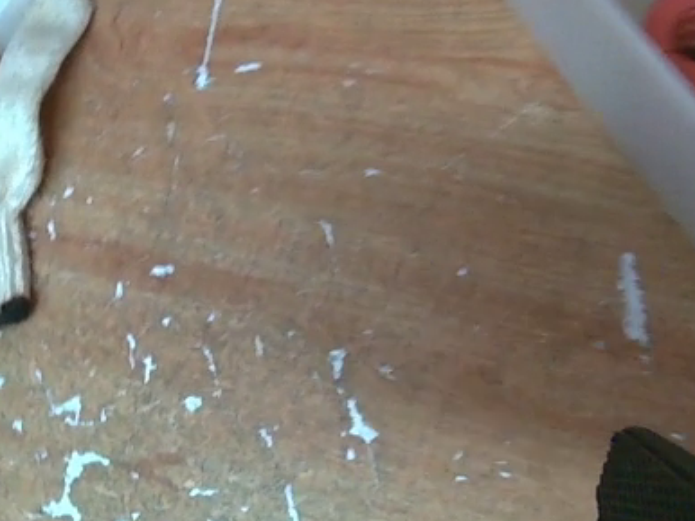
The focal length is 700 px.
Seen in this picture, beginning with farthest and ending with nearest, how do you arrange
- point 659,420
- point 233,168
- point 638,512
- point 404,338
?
1. point 233,168
2. point 404,338
3. point 659,420
4. point 638,512

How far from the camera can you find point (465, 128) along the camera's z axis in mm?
241

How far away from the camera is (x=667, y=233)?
219mm

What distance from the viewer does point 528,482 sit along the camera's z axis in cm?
20.8

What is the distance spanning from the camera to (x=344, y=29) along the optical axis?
0.860 ft

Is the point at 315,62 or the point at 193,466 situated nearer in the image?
the point at 193,466

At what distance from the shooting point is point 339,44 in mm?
261

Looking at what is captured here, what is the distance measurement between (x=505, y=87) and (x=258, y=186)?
9.2cm

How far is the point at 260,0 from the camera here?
274 mm

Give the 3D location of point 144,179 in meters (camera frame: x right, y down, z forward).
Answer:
(-0.078, -0.031, 0.263)

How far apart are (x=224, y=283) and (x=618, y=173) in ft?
0.44

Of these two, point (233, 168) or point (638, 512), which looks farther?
point (233, 168)

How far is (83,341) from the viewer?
250 millimetres

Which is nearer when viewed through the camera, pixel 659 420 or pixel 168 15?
pixel 659 420

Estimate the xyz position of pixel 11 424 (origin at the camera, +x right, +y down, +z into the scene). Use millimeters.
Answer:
(-122, 60, 247)

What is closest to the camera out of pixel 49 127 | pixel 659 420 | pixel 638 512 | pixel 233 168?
pixel 638 512

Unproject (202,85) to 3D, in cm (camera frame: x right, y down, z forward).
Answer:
(-5.7, -6.9, 26.9)

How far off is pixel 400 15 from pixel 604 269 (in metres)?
0.12

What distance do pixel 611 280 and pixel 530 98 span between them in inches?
2.61

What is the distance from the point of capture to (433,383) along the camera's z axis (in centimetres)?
22.1

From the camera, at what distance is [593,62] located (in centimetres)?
19.8

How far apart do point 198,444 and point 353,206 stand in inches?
3.74

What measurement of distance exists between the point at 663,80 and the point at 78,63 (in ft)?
0.75
